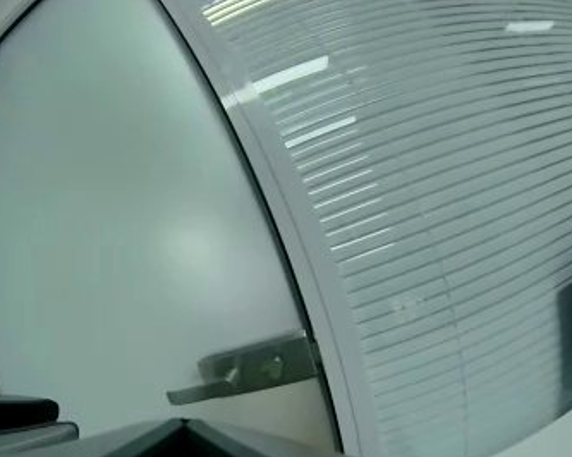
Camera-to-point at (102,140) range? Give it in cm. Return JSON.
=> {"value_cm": 41.0}
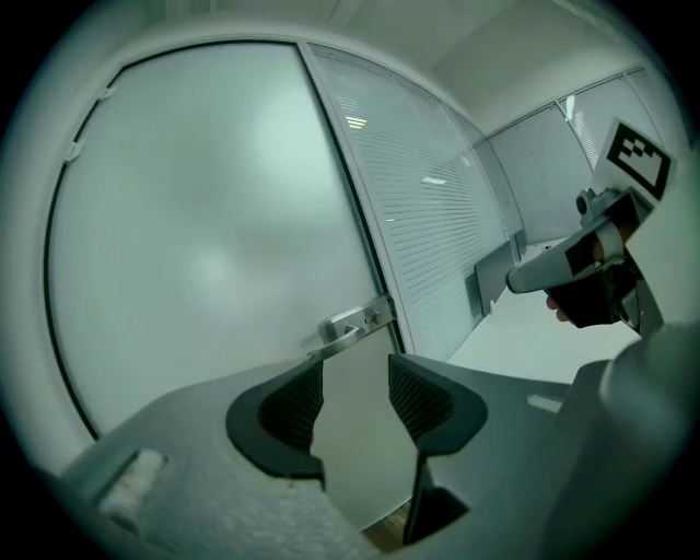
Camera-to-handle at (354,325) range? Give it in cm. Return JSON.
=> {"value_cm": 34.0}
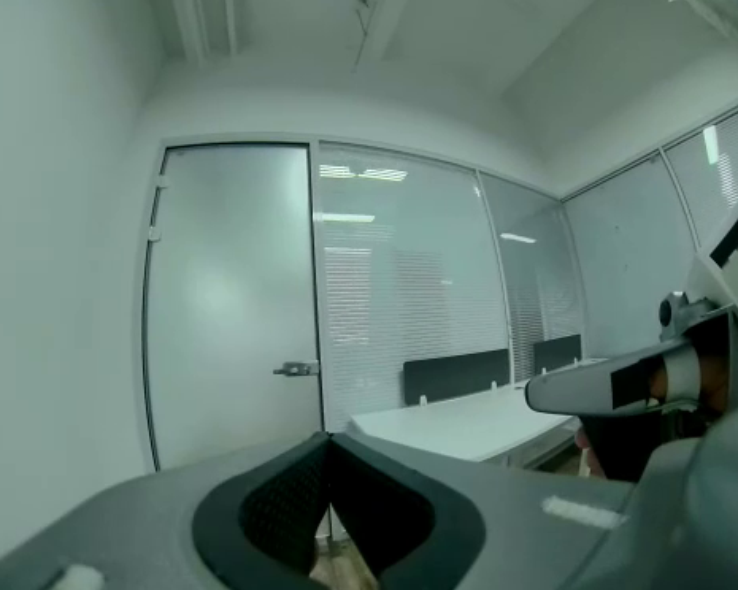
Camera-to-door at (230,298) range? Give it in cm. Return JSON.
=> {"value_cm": 97.7}
